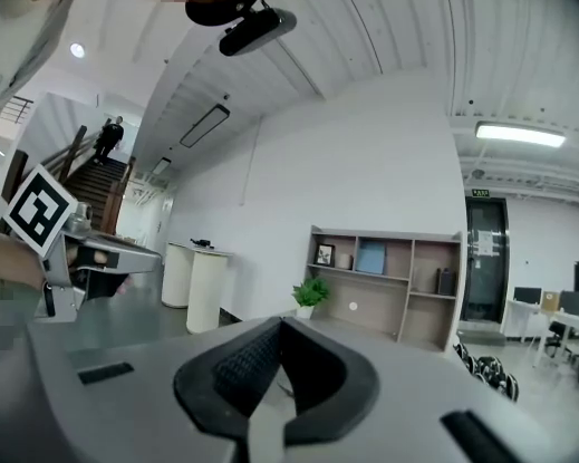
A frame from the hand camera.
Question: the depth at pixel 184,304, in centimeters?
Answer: ~162.8 centimeters

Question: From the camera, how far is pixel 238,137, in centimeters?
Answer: ~228.5 centimeters

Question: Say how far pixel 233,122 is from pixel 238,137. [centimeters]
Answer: ~24.4 centimeters

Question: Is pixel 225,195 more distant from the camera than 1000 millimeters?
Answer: Yes

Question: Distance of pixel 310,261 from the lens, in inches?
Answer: ~44.2 inches

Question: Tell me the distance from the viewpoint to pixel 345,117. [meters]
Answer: ~1.283 meters

